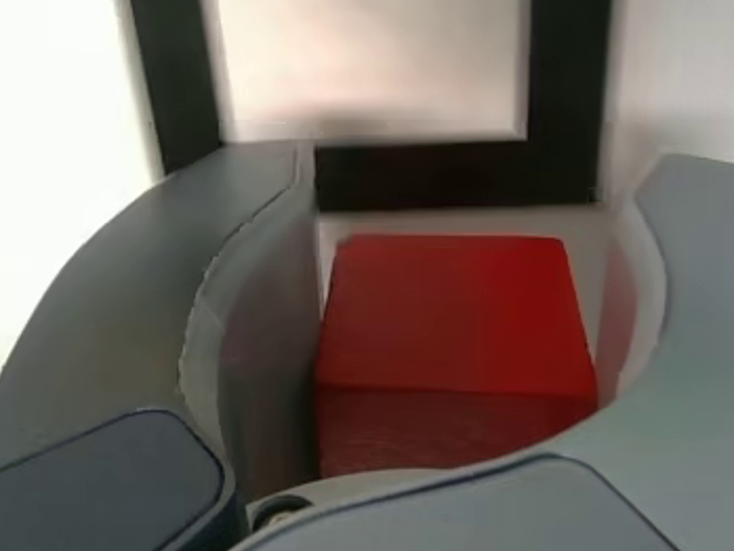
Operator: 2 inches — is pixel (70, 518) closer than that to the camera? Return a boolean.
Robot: False
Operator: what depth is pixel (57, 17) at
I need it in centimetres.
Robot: Around 16.2 centimetres.
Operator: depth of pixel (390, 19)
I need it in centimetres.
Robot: It's about 16.1 centimetres away.
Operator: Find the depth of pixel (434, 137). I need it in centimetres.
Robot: Estimated at 17.4 centimetres.
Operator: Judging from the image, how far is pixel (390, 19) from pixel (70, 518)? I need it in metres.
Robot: Just about 0.121 metres.
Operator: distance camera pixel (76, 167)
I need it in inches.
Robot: Roughly 7.1 inches from the viewpoint.
